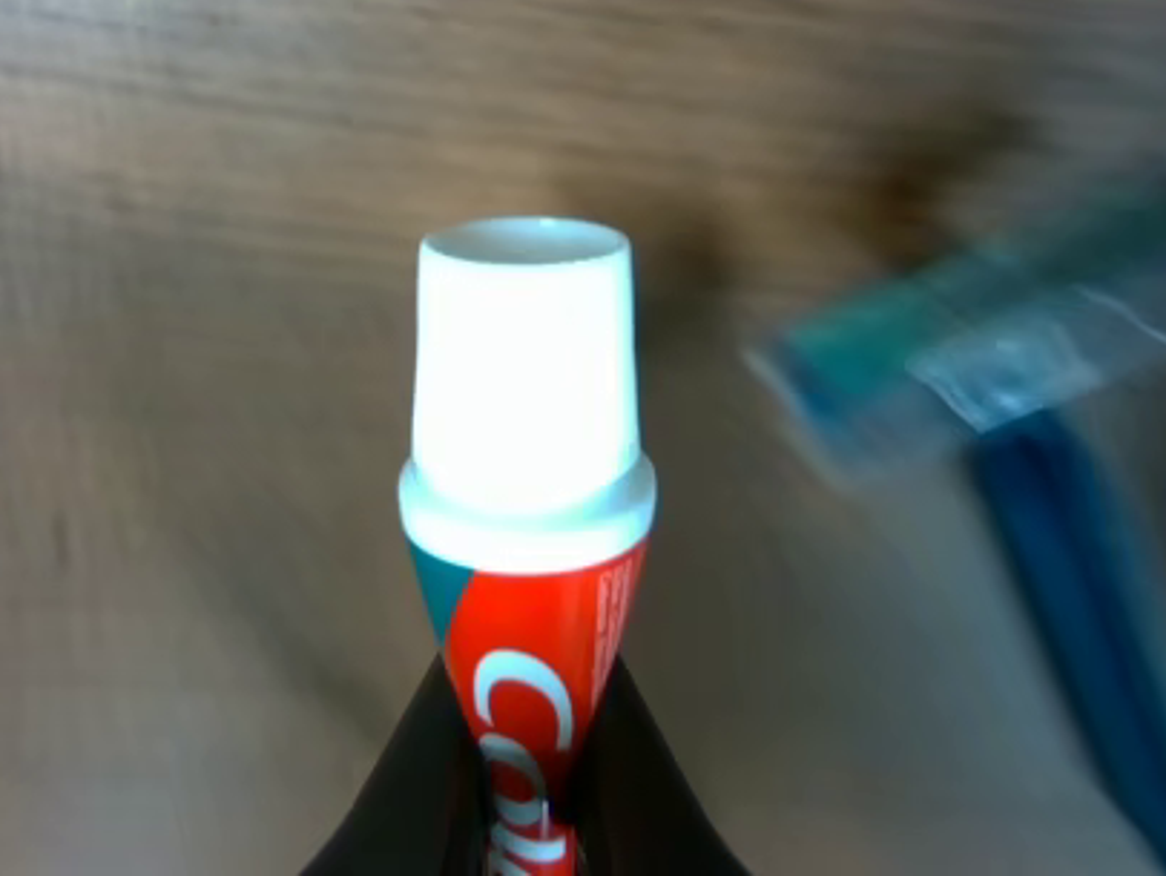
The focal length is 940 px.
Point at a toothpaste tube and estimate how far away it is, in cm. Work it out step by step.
Position in the image: (526, 489)
Edge pixels: (412, 547), (644, 547)
Apparent span = 644 − 412 = 232 px
Actual span ≈ 1.7 cm
Distance from the camera = focal length × actual span ÷ apparent span = 940 × 1.7 ÷ 232 = 6.9 cm
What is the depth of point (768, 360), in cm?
10.7
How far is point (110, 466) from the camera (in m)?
0.115
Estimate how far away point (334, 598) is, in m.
0.124
